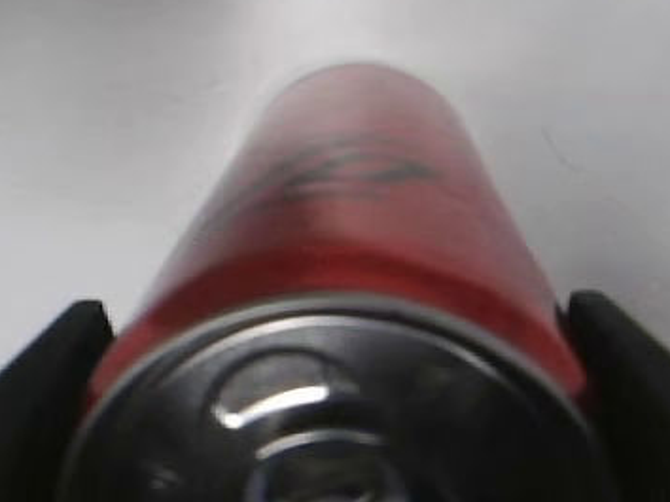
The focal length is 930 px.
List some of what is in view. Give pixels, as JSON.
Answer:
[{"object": "cola", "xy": [345, 188]}]

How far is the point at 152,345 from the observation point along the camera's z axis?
0.084 metres

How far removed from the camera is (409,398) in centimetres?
8.2

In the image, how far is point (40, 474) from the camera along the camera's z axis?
0.298 ft

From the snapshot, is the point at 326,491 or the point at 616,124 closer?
the point at 326,491

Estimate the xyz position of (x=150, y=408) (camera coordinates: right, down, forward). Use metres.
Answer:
(-0.016, 0.014, 0.084)

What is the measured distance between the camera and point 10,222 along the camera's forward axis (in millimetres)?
227

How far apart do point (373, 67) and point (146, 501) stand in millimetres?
142

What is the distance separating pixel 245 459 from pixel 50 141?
156 millimetres

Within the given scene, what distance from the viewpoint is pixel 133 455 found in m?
0.085

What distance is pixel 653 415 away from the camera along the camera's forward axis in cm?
9.1

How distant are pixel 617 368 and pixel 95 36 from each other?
0.154m

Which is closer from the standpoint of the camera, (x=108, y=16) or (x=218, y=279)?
(x=218, y=279)

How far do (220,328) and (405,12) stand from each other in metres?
0.142

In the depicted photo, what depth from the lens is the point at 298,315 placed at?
0.265 ft

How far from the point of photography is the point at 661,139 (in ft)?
0.702

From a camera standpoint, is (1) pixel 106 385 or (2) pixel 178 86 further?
(2) pixel 178 86

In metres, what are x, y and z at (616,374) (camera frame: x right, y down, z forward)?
(0.030, 0.013, 0.099)
